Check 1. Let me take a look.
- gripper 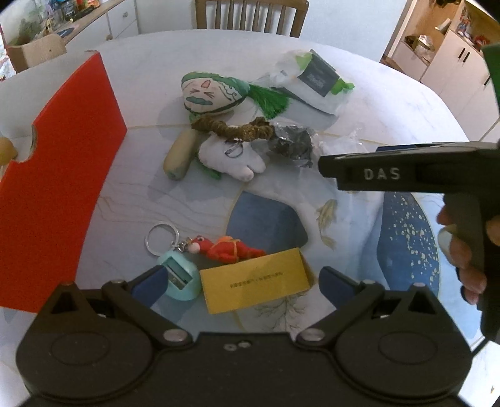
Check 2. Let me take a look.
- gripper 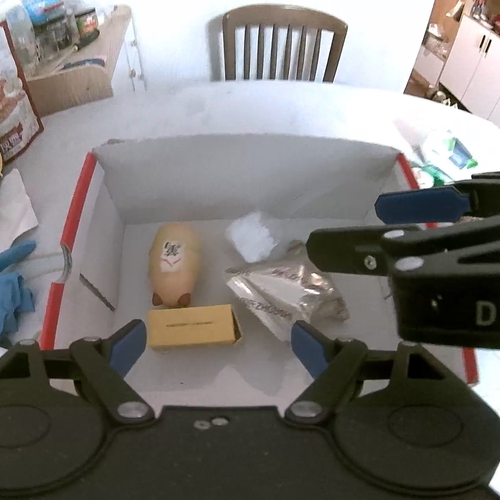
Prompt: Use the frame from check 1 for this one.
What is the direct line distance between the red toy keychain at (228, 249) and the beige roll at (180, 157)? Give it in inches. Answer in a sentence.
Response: Measured in 3D, the distance from the red toy keychain at (228, 249) to the beige roll at (180, 157) is 3.4 inches.

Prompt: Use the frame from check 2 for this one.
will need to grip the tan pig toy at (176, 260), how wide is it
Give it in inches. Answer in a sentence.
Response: The width across the tan pig toy at (176, 260) works out to 1.6 inches.

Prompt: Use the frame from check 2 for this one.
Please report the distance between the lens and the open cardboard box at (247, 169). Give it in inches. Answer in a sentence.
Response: The photo places the open cardboard box at (247, 169) at a depth of 9.2 inches.

